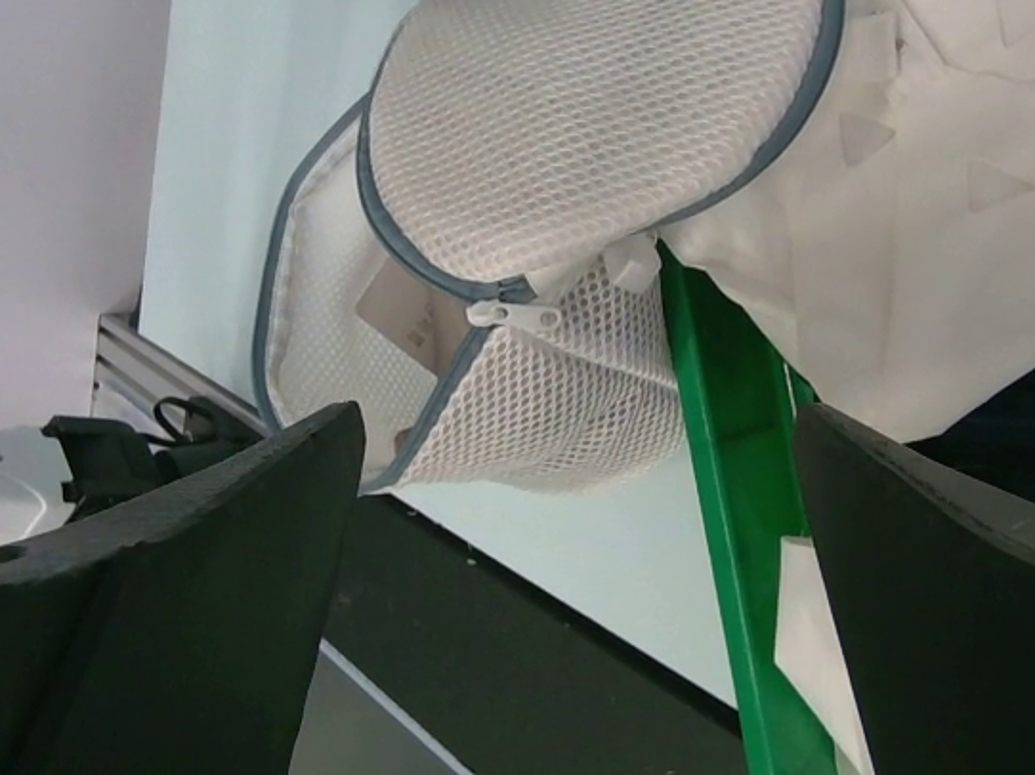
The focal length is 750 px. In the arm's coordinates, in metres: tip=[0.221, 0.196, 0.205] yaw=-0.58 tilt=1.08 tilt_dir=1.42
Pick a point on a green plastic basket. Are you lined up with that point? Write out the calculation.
Green plastic basket: at (741, 394)
Going straight down, the gripper lands at: (862, 374)
Offset right in the image ~ -0.035 m
Offset up in the image ~ -0.006 m
Image right, in the arm's axes = (cos(yaw), sin(yaw)) = (cos(-0.58), sin(-0.58)) = (0.836, -0.548)
Image up, in the arm's axes = (-sin(yaw), cos(yaw)) = (0.548, 0.836)
Move = offset right * image right + offset up * image up = -0.035 * (0.836, -0.548) + (-0.006) * (0.548, 0.836) = (-0.033, 0.014) m
New position = tip + move = (0.221, 0.196) + (-0.033, 0.014) = (0.188, 0.210) m
Distance to move = sqrt((-0.033)**2 + 0.014**2) = 0.036 m
Lined up (within 0.02 m)? 0.036 >= 0.02, so no
